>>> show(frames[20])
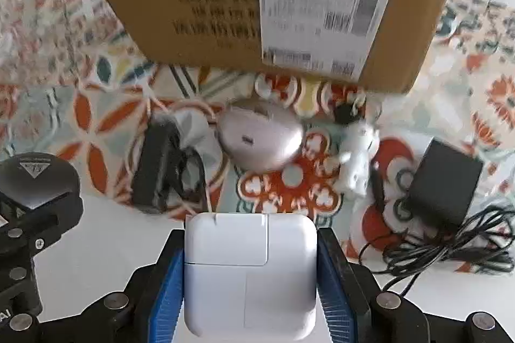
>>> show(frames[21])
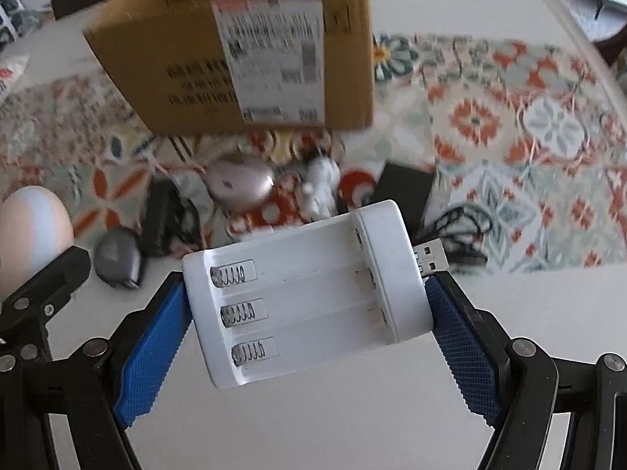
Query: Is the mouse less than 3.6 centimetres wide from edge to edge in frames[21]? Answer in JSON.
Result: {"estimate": false}
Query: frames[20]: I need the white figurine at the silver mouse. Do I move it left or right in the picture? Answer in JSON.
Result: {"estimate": "left"}
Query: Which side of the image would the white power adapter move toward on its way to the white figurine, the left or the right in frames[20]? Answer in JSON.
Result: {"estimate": "right"}
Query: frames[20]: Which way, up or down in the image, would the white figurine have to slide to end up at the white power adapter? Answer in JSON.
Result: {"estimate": "down"}
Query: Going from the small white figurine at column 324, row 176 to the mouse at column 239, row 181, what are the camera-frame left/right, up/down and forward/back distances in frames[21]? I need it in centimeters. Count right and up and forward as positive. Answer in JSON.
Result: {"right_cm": -6.8, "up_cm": -0.4, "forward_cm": 0.4}
